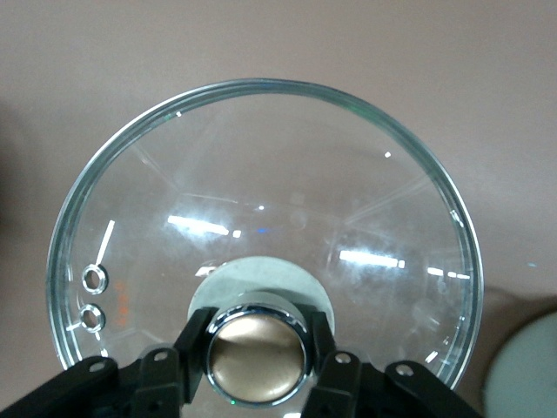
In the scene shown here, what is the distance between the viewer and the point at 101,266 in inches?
8.36

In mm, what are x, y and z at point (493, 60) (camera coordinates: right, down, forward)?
(243, -175, 384)

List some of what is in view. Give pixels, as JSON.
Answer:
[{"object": "lid", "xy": [261, 174]}]

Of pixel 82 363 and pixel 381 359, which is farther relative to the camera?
pixel 381 359

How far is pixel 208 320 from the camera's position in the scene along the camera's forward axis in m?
0.150

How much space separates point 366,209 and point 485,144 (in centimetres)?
19.0

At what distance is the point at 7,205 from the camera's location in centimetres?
41.5

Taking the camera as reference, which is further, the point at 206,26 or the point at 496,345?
the point at 496,345

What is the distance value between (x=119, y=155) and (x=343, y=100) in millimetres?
125

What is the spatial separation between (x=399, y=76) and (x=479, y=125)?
0.368ft

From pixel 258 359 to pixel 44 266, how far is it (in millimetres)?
419

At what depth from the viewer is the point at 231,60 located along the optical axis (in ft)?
1.266

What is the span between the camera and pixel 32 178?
40.9cm

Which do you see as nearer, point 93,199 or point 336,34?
point 93,199

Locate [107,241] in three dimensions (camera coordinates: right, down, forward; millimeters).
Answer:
(-115, 19, 222)

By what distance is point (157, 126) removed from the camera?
0.588 ft

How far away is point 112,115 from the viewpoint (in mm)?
396

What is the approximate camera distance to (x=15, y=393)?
45.7 centimetres
